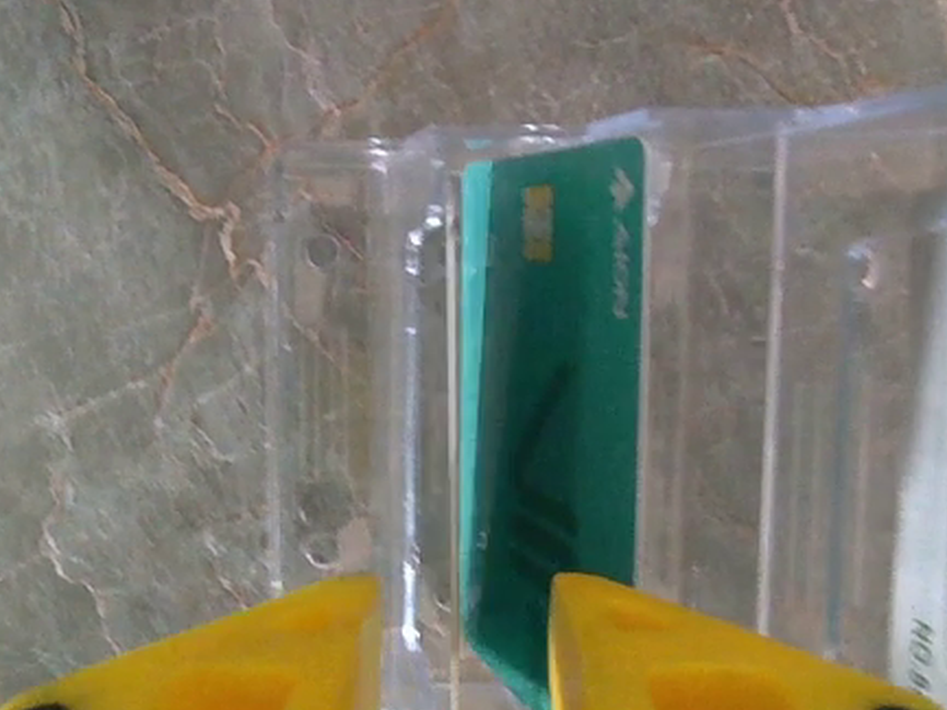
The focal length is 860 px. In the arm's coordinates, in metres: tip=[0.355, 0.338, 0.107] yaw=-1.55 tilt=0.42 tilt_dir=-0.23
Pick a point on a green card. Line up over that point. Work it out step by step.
Green card: pixel (552, 411)
Where the gripper would land: (425, 447)
Gap right in the picture: about 0.014 m
Gap up in the picture: about 0.017 m
Picture right, in the arm's axes = (cos(yaw), sin(yaw)) = (cos(-1.55), sin(-1.55)) = (0.021, -1.000)
Picture up, in the arm's axes = (-sin(yaw), cos(yaw)) = (1.000, 0.021)
Move = gap right * picture right + gap up * picture up = 0.014 * (0.021, -1.000) + 0.017 * (1.000, 0.021) = (0.017, -0.014) m
Target = tip + move = (0.355, 0.338) + (0.017, -0.014) = (0.372, 0.324) m
Length of the move = sqrt(0.017^2 + (-0.014)^2) = 0.022 m
Already lined up (within 0.02 m)? 0.022 >= 0.02, so no
